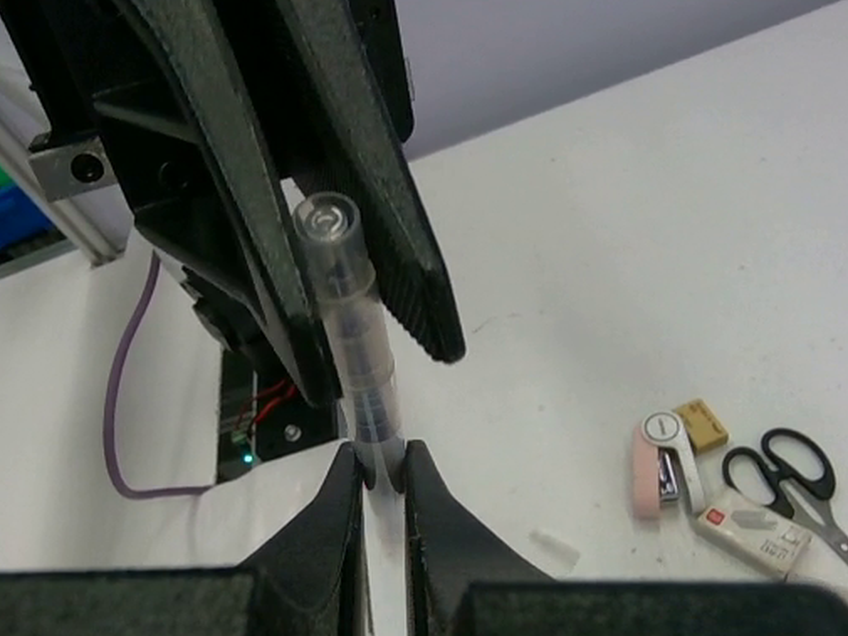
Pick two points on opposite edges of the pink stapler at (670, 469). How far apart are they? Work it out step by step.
Physical size ≈ 5.8 cm
Edge pixels: (670, 411), (670, 502)
Size in pixels = 502 - 411 = 91 px
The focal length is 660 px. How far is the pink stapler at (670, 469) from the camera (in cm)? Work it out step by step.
Depth = focal length × physical size / size in pixels = 660 × 5.8 / 91 = 42.1 cm
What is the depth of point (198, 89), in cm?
7.4
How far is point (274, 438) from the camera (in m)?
0.546
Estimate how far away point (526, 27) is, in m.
0.680
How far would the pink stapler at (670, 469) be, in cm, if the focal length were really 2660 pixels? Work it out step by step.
Depth = focal length × physical size / size in pixels = 2660 × 5.8 / 91 = 169.5 cm
